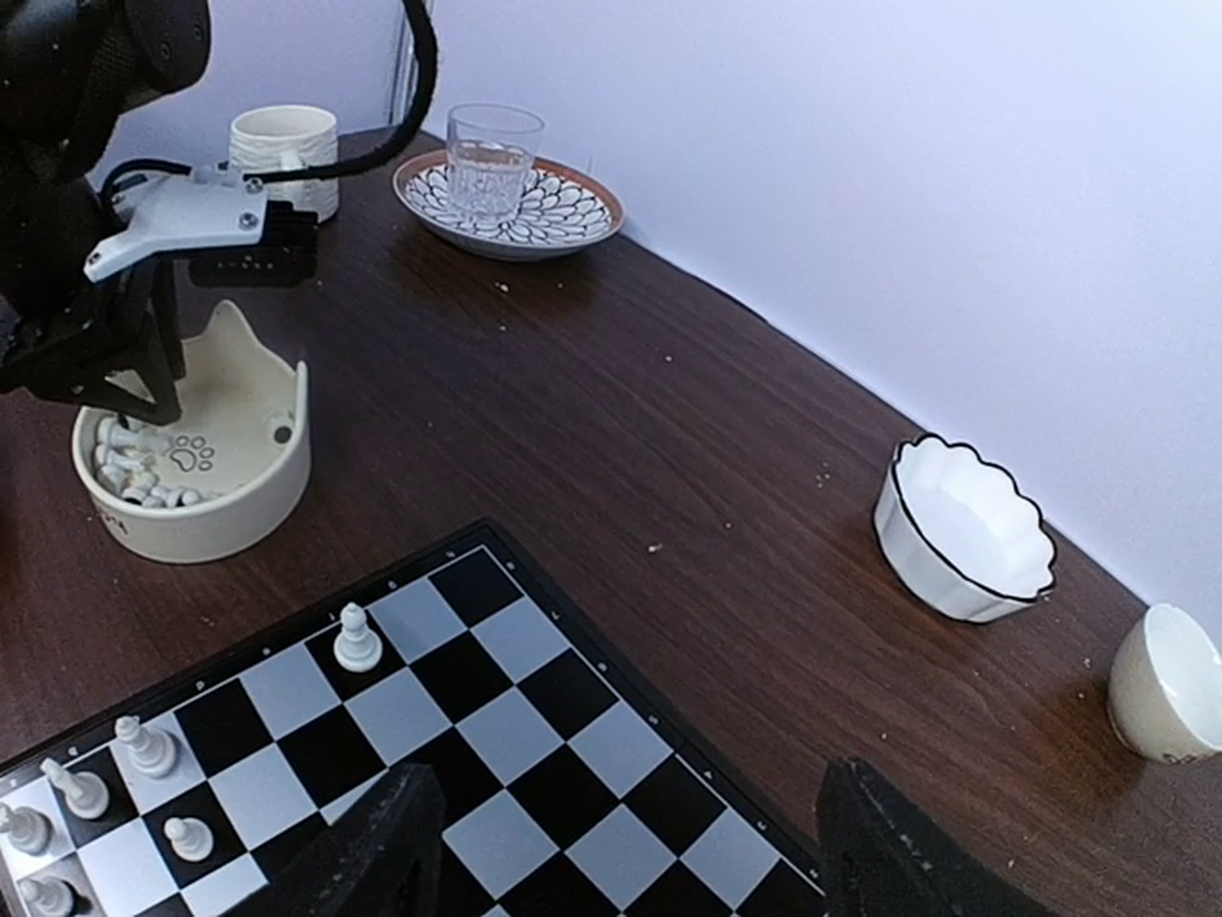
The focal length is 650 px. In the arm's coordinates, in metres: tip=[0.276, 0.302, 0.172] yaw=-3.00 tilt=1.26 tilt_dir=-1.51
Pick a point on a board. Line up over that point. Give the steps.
Board: pixel (592, 807)
Spot straight below the gripper: (522, 914)
Error right in the image ≈ 0.022 m
Error up in the image ≈ 0.043 m
Image right, in the arm's axes = (cos(yaw), sin(yaw)) = (cos(-3.00), sin(-3.00)) = (-0.990, -0.141)
Image up, in the arm's axes = (-sin(yaw), cos(yaw)) = (0.141, -0.990)
Move = error right · image right + error up · image up = 0.022 · (-0.990, -0.141) + 0.043 · (0.141, -0.990) = (-0.016, -0.046) m
Goal = tip + move = (0.276, 0.302) + (-0.016, -0.046) = (0.260, 0.256) m
Length of the move = √((-0.016)² + (-0.046)²) = 0.049 m
Lined up before the move (within 0.02 m)? 0.049 ≥ 0.02, so no
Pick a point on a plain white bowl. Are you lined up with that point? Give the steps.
Plain white bowl: pixel (965, 539)
Spot straight below the gripper: (522, 914)
Error right in the image ≈ 0.286 m
Error up in the image ≈ 0.233 m
Image right, in the arm's axes = (cos(yaw), sin(yaw)) = (cos(-3.00), sin(-3.00)) = (-0.990, -0.141)
Image up, in the arm's axes = (-sin(yaw), cos(yaw)) = (0.141, -0.990)
Move = error right · image right + error up · image up = 0.286 · (-0.990, -0.141) + 0.233 · (0.141, -0.990) = (-0.250, -0.271) m
Goal = tip + move = (0.276, 0.302) + (-0.250, -0.271) = (0.026, 0.031) m
Length of the move = √((-0.250)² + (-0.271)²) = 0.369 m
Lined up (within 0.02 m)? 0.369 ≥ 0.02, so no
